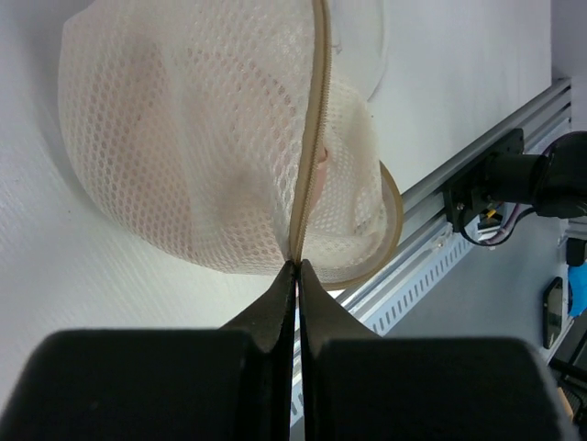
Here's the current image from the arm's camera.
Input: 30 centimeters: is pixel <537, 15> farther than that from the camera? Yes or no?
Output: yes
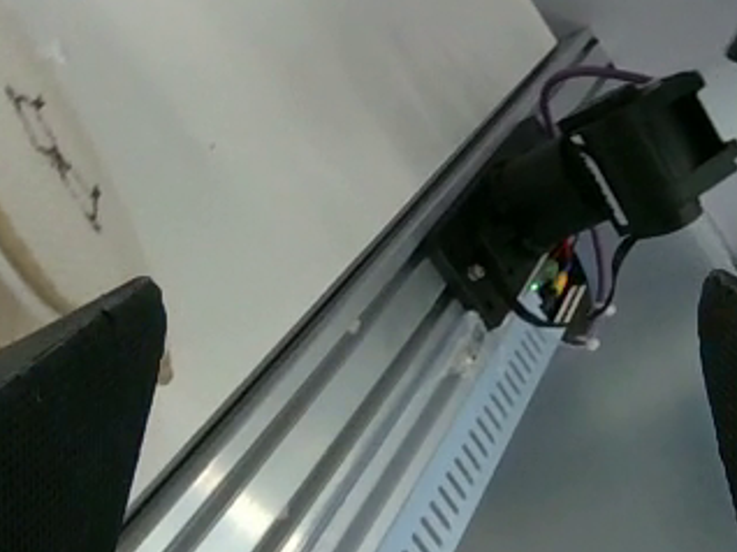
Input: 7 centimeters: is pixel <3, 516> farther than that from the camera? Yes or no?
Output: yes
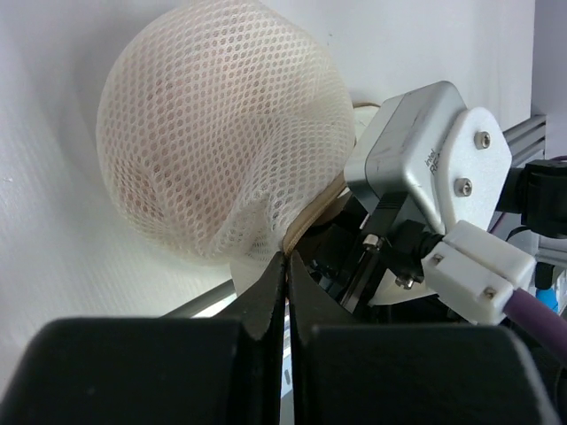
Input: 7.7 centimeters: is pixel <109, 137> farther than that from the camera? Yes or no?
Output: yes
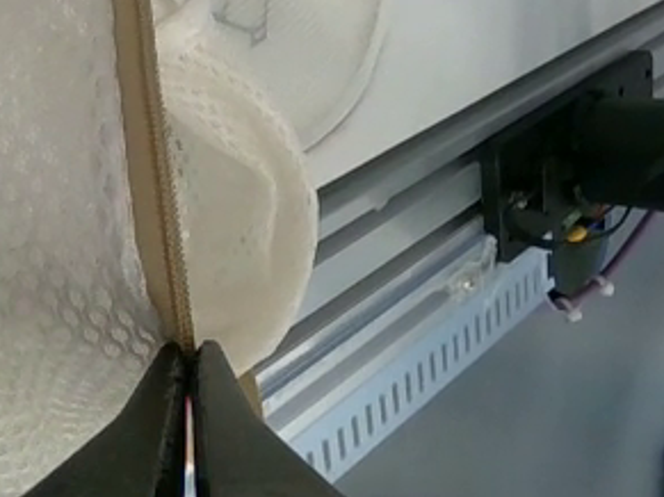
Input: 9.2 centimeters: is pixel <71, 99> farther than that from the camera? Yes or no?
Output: yes
